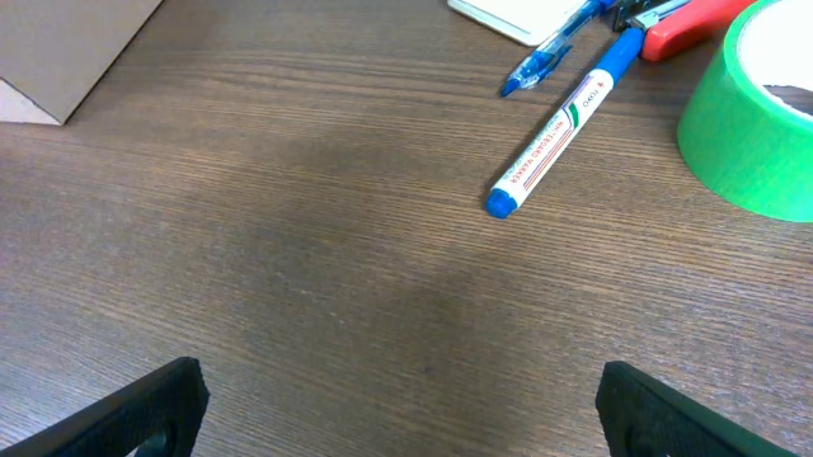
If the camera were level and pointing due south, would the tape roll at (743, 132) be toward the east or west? west
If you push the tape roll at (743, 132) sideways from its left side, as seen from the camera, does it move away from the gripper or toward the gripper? away from the gripper
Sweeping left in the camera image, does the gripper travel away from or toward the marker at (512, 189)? away from
